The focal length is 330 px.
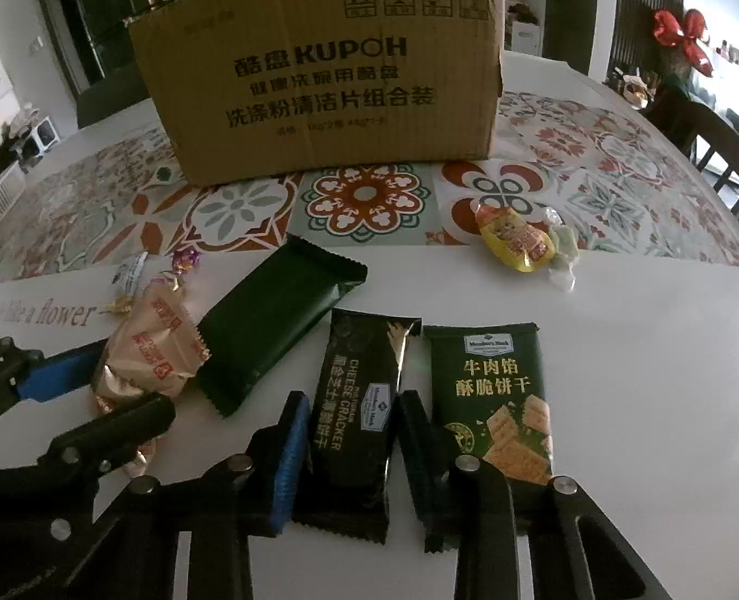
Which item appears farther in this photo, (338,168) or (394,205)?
(338,168)

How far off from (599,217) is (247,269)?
0.757 feet

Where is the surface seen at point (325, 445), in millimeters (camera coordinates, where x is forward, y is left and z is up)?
(109, 15, -51)

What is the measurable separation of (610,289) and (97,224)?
408mm

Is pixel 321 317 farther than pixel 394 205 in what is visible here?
No

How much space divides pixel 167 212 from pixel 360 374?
21.0cm

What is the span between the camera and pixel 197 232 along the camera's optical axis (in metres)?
0.20

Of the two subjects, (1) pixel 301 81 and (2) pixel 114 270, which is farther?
(2) pixel 114 270

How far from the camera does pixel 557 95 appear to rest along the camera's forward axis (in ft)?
1.10

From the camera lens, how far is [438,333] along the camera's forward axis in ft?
0.45

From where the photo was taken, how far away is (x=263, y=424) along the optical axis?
0.12 meters

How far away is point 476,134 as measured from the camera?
200mm

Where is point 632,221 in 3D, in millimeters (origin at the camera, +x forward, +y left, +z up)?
(184, -193, 59)

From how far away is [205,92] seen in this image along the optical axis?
0.537 feet

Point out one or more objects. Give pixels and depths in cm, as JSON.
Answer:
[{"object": "black cheese cracker pack", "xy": [359, 403], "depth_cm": 11.8}, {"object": "dark green beef biscuit pack", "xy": [495, 397], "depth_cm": 11.5}, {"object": "brown cardboard box", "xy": [326, 66], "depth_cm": 16.1}, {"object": "plain dark green wrapper", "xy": [278, 327], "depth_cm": 14.0}, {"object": "bag", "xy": [153, 354], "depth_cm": 10.5}, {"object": "pale candy", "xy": [562, 248], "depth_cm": 15.7}]

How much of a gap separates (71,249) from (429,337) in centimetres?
32.3

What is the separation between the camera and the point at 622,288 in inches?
5.94

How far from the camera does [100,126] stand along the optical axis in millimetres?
529
